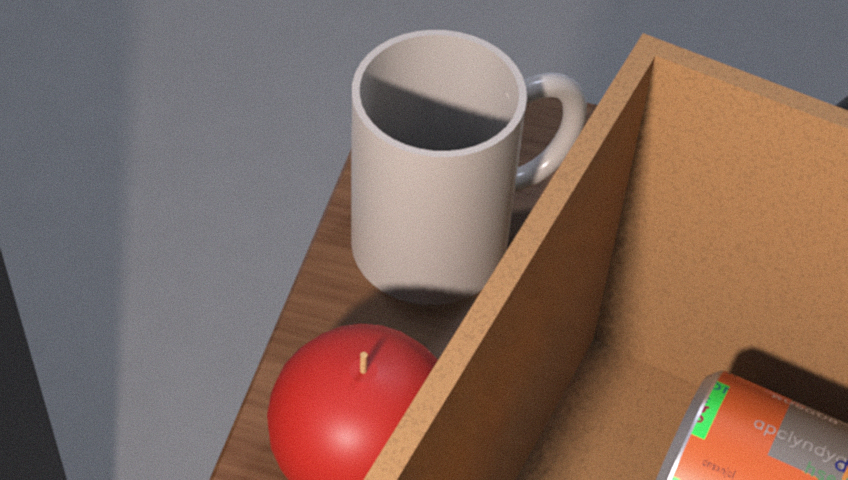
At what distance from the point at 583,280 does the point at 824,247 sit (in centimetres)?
8.6

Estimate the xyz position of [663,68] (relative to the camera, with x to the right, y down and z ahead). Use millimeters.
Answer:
(80, -58, 519)

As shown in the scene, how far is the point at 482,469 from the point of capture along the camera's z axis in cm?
52.8

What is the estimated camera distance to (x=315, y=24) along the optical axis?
197.3cm

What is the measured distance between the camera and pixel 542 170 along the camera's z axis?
26.41 inches

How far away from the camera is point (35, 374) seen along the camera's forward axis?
3.676 feet

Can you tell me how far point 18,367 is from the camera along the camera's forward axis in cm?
108.5

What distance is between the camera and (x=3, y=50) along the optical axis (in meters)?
1.923

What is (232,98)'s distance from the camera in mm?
1888

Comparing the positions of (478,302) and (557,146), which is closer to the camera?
(478,302)

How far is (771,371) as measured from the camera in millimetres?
606

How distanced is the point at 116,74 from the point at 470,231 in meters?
1.356

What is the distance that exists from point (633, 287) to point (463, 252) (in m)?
0.072

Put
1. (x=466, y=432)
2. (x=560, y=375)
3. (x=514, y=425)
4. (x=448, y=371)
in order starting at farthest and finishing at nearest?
1. (x=560, y=375)
2. (x=514, y=425)
3. (x=466, y=432)
4. (x=448, y=371)

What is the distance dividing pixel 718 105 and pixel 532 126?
0.695 feet

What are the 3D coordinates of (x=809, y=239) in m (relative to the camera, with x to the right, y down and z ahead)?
(0.136, 0.000, 0.543)

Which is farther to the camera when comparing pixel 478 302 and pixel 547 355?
pixel 547 355

